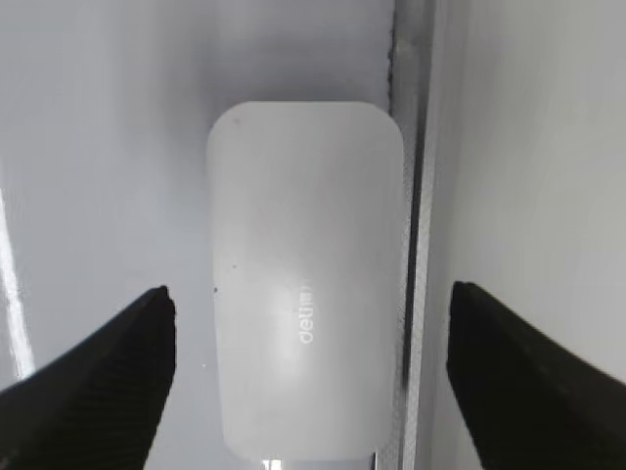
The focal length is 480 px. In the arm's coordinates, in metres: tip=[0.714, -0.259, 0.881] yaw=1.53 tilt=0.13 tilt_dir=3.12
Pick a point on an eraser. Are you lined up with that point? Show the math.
Eraser: pixel (305, 274)
Going straight down, the gripper lands at: (308, 257)
Offset right in the image ~ -0.001 m
Offset up in the image ~ -0.007 m
Image right, in the arm's axes = (cos(yaw), sin(yaw)) = (cos(1.53), sin(1.53)) = (0.041, 0.999)
Image up, in the arm's axes = (-sin(yaw), cos(yaw)) = (-0.999, 0.041)
Move = offset right * image right + offset up * image up = -0.001 * (0.041, 0.999) + (-0.007) * (-0.999, 0.041) = (0.007, -0.001) m
Goal = tip + move = (0.714, -0.259) + (0.007, -0.001) = (0.721, -0.260) m
Length of the move = sqrt(0.007**2 + (-0.001)**2) = 0.007 m
Lined up (within 0.02 m)? 0.007 < 0.02, so yes
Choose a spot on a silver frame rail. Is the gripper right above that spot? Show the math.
Silver frame rail: pixel (416, 195)
Going straight down, the gripper lands at: (308, 257)
Offset right in the image ~ 0.044 m
Offset up in the image ~ 0.013 m
Image right, in the arm's axes = (cos(yaw), sin(yaw)) = (cos(1.53), sin(1.53)) = (0.041, 0.999)
Image up, in the arm's axes = (-sin(yaw), cos(yaw)) = (-0.999, 0.041)
Move = offset right * image right + offset up * image up = 0.044 * (0.041, 0.999) + 0.013 * (-0.999, 0.041) = (-0.011, 0.044) m
Goal = tip + move = (0.714, -0.259) + (-0.011, 0.044) = (0.703, -0.215) m
Length of the move = sqrt((-0.011)**2 + 0.044**2) = 0.045 m
Lined up (within 0.02 m)? 0.045 >= 0.02, so no
